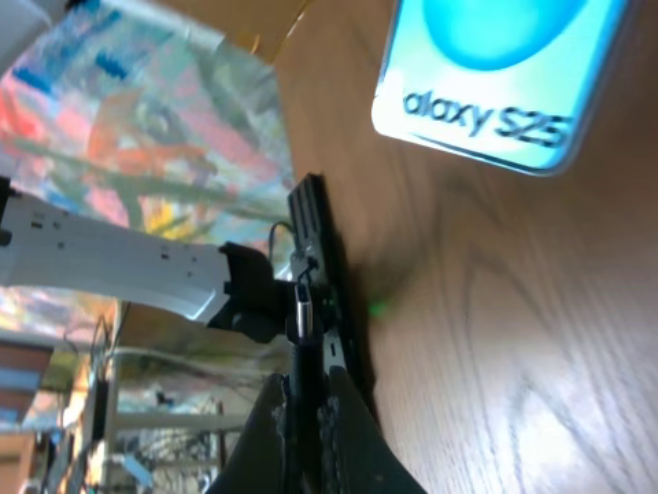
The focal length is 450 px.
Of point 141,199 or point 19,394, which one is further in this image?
point 19,394

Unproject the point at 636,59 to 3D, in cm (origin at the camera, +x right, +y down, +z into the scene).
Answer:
(21.7, -13.3, 33.0)

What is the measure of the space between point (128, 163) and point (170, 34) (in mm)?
364

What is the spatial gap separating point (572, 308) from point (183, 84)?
823mm

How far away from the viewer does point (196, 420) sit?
1.547m

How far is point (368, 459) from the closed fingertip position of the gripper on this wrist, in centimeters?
3.2

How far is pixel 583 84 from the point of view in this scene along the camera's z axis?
0.395ft

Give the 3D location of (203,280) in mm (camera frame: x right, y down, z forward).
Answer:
(-123, 33, 426)

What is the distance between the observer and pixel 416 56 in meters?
0.155

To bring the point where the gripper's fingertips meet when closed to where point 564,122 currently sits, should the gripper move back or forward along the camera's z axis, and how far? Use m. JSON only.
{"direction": "forward", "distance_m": 0.030}

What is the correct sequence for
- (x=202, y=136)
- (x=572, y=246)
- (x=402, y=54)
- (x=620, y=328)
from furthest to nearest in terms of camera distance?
(x=202, y=136), (x=572, y=246), (x=620, y=328), (x=402, y=54)

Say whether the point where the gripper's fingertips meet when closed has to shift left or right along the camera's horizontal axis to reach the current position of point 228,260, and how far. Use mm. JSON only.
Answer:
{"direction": "left", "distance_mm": 98}

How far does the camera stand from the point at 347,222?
1.858 feet

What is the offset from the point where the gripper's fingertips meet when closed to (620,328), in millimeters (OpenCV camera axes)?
(197, 19, 210)

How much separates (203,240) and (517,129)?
128.8 centimetres

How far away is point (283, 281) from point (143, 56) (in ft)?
1.923

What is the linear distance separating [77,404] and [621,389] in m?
1.992

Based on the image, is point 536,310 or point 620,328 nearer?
point 620,328

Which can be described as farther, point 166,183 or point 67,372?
point 67,372

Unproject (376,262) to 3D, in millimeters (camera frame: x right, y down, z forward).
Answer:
(52, 18, 509)

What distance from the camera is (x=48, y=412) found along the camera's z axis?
2461 millimetres

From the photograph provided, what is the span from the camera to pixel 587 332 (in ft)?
1.049

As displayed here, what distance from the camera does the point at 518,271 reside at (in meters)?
0.369

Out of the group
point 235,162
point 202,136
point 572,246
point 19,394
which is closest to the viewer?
point 572,246

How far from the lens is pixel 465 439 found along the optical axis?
377 mm

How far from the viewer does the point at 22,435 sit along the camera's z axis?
2.965m

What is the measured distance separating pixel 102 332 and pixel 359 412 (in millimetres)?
1756
